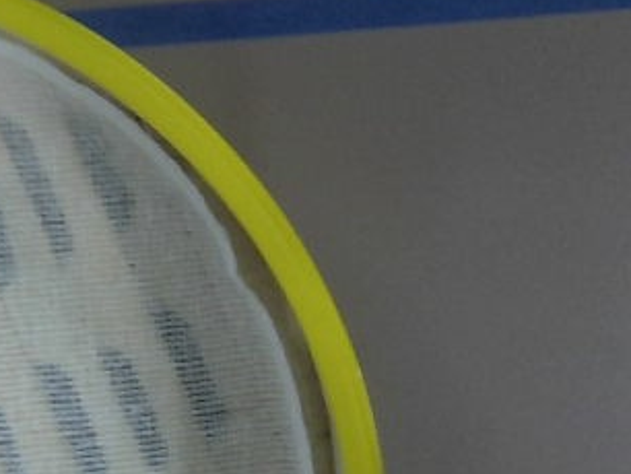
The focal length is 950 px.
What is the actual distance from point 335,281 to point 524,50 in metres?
0.072

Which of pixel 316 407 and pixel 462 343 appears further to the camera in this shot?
pixel 462 343

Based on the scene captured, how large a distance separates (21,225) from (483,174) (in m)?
0.109

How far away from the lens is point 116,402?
7.94 inches

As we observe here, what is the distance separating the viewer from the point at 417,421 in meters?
0.231

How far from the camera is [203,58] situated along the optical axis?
0.733 feet

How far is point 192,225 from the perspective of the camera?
0.640 feet

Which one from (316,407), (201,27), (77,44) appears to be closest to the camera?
(77,44)

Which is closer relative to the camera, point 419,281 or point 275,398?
point 275,398

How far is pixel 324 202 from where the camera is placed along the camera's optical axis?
0.746 feet

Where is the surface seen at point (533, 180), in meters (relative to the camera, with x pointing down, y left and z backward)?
(-0.014, -0.052, -0.234)

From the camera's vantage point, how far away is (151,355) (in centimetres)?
20.2

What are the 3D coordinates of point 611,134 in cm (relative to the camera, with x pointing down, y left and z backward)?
(-2.5, -7.1, -23.7)

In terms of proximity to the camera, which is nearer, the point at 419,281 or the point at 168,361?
the point at 168,361

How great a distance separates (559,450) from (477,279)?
0.047 metres

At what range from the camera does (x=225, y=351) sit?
0.201m

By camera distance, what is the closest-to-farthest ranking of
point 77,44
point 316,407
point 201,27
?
point 77,44, point 316,407, point 201,27

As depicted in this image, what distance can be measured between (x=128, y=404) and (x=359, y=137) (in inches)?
3.25

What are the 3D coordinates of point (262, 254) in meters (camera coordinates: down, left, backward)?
(0.003, 0.010, -0.178)

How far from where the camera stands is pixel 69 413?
0.201m

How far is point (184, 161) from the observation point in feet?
0.625

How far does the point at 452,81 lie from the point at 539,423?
86 mm

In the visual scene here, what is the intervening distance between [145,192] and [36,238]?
0.026m
